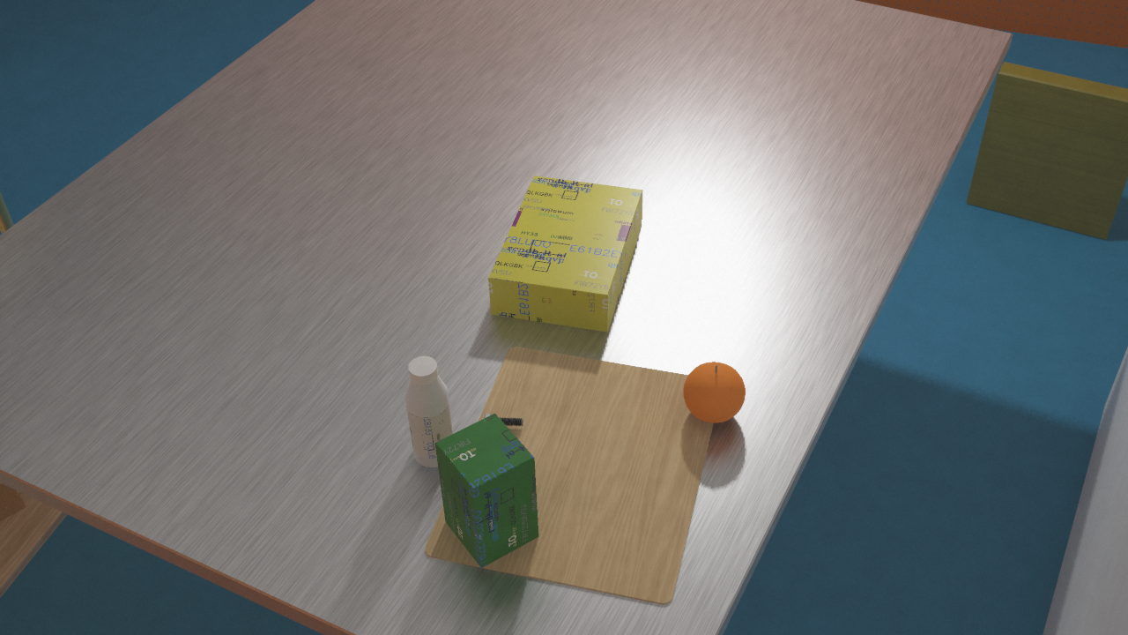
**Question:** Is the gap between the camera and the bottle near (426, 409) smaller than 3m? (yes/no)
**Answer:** Yes

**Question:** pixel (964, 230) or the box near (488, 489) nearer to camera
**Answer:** The box near (488, 489)

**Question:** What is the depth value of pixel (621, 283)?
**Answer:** 1.58m

